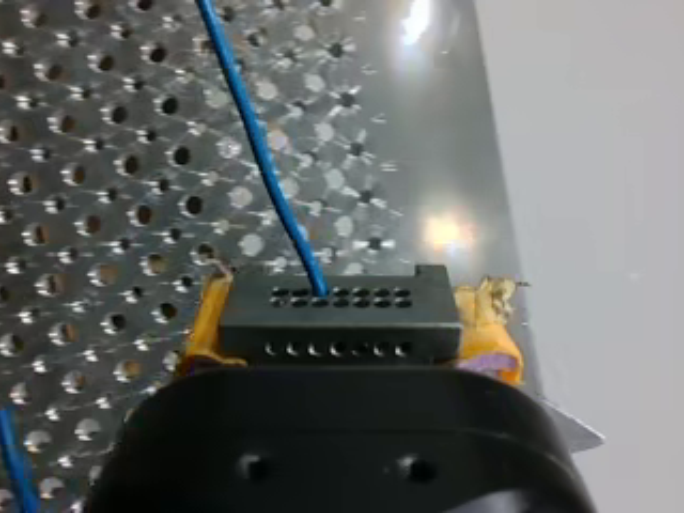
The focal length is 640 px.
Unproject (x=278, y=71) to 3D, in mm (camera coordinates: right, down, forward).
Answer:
(-27, -78, 275)

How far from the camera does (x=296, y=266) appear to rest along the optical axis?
0.28 m

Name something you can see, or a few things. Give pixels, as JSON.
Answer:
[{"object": "small black rectangular connector", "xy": [334, 317]}]

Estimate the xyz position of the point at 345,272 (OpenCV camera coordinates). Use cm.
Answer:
(0.1, 0.7, 28.7)

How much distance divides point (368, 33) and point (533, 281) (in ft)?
0.45

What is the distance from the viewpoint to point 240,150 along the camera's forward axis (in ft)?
0.90

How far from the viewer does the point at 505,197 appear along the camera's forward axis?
29.4cm

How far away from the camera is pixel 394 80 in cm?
28.3

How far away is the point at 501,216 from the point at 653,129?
8.9 centimetres

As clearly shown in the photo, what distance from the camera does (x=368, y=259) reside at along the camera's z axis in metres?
0.29

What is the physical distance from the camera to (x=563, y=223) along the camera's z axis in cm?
30.7

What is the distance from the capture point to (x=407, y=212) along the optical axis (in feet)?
0.95

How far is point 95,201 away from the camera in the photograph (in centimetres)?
27.0

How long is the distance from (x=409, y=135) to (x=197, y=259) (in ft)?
0.35

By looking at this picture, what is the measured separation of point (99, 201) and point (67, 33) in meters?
0.07
